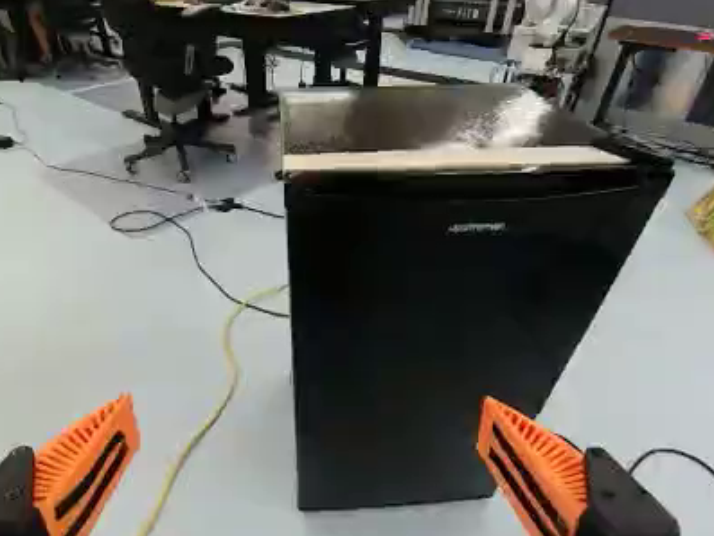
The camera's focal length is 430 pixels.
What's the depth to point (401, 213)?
Depth: 1.7 feet.
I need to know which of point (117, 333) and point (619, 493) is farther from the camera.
Point (117, 333), by depth.
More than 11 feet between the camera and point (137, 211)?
No
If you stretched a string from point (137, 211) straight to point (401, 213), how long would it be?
6.2 feet or so.
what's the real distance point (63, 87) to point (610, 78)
approx 15.0 feet
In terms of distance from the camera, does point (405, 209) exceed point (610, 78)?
No
